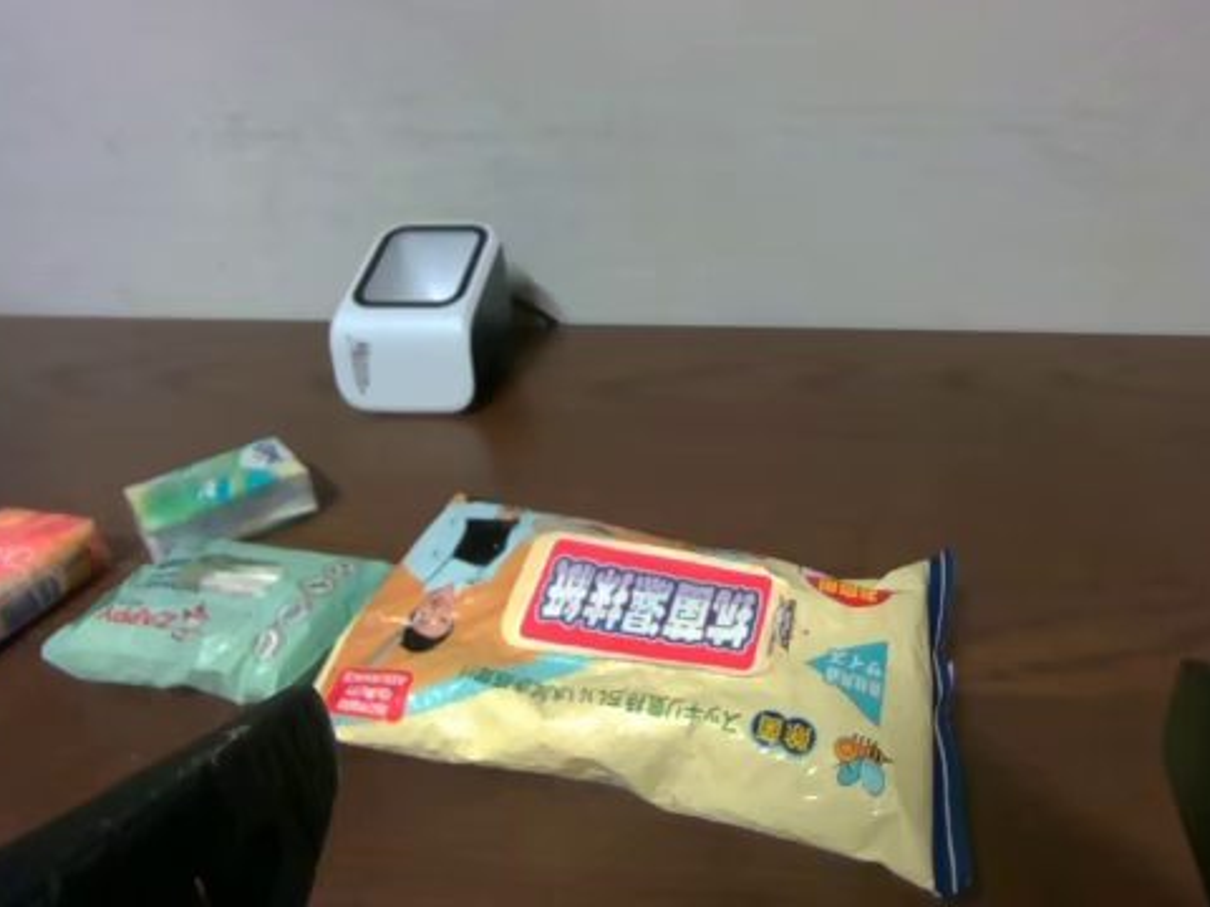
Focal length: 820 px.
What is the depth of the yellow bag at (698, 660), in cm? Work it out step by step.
True size ≈ 20.0 cm
Edge pixels: (390, 582), (949, 724)
Apparent size = sqrt((949 - 390)^2 + (724 - 582)^2) = 577 px
Depth = focal length * true size / apparent size = 820 * 20.0 / 577 = 28.4 cm
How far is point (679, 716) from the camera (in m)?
0.250
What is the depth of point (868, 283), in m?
0.588
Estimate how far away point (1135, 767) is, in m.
0.281
